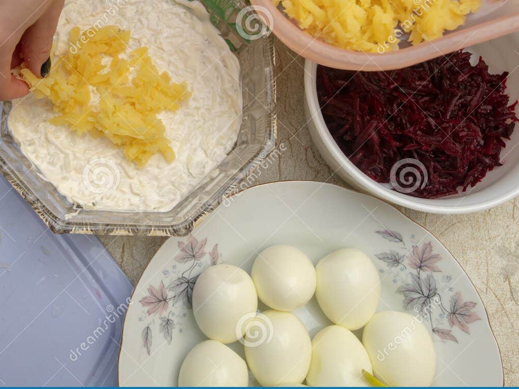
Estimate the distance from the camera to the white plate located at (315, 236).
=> 49.6 cm
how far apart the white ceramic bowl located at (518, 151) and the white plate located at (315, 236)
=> 14.3 cm
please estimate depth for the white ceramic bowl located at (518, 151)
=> 47.8 cm
